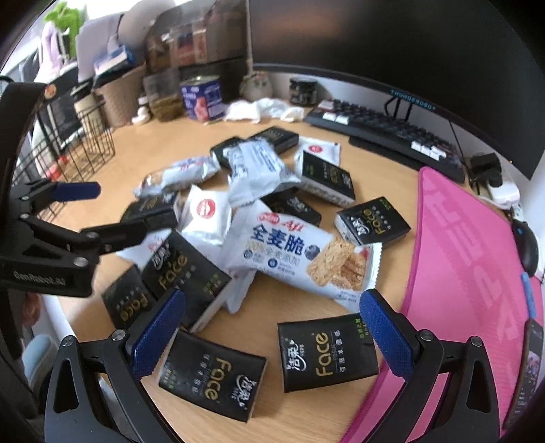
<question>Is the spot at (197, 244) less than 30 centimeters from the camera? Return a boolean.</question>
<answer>True</answer>
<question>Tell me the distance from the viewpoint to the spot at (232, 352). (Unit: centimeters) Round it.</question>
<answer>11 centimeters</answer>
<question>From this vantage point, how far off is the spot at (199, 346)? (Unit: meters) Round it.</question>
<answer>0.11 meters</answer>
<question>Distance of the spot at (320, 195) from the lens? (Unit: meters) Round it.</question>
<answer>0.20 meters</answer>
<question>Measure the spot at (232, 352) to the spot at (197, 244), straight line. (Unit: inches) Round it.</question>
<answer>4 inches</answer>
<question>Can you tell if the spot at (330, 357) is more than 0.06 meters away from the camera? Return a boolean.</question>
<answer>True</answer>
